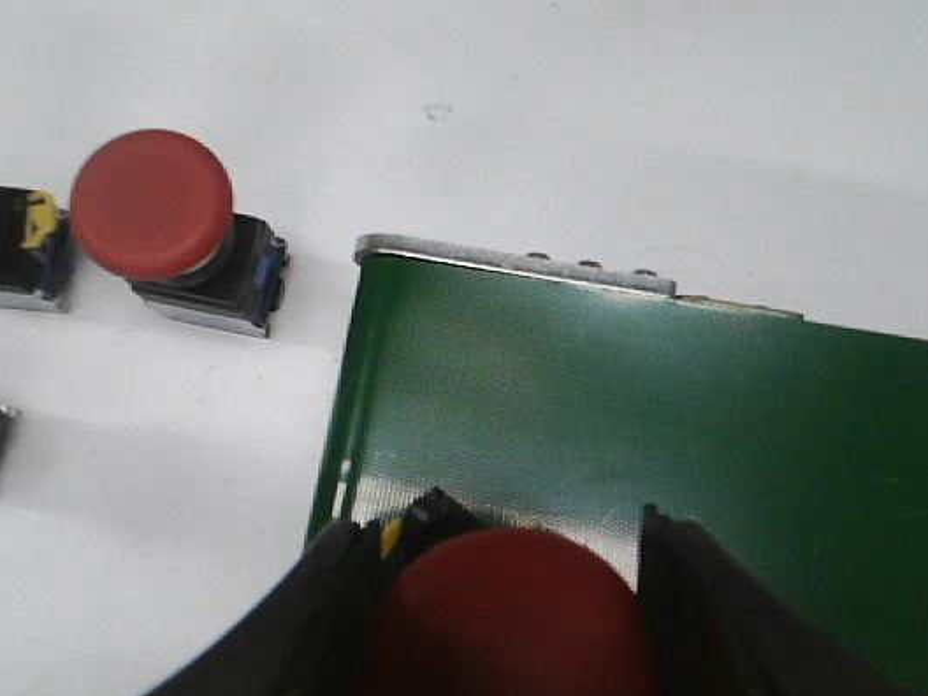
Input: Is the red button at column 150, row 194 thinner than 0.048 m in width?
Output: yes
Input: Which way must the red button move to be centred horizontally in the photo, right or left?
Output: right
